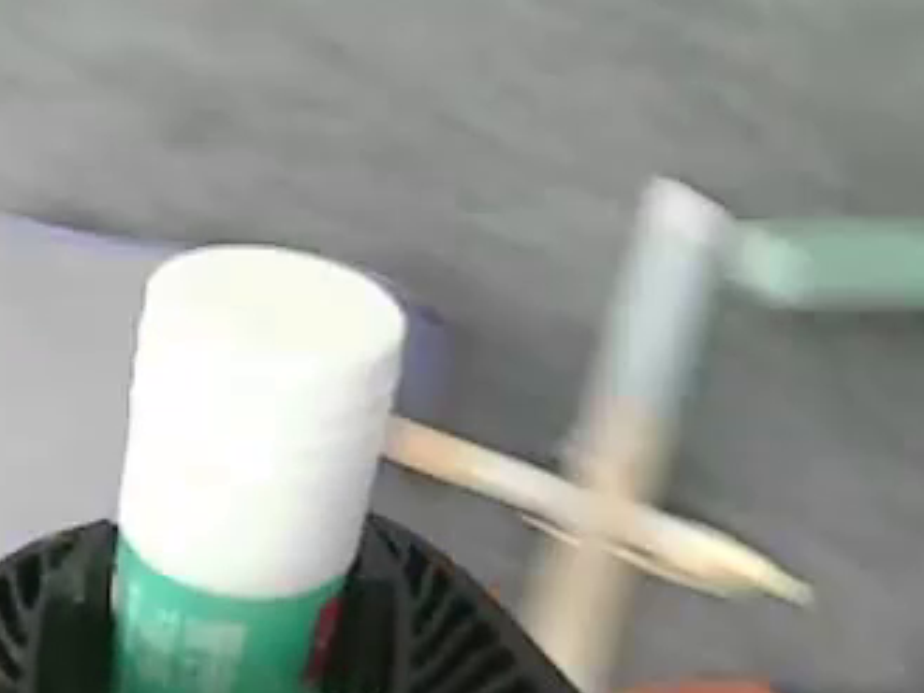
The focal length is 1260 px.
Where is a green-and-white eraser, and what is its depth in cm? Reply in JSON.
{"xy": [796, 265], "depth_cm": 32.7}
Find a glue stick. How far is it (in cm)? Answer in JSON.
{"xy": [265, 366], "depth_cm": 9.8}
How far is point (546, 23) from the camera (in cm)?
35.9
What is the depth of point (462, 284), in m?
0.345
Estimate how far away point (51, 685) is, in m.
0.110
